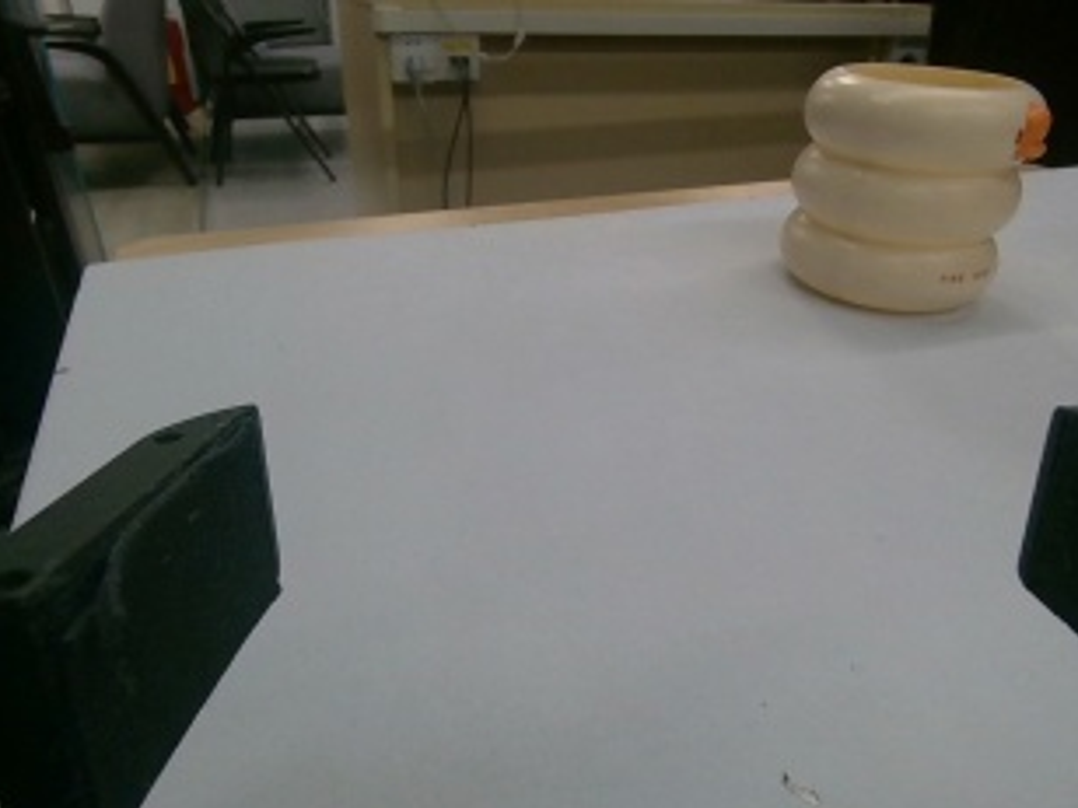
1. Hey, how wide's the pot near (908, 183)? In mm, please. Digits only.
98
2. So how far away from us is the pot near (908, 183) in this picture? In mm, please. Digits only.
329
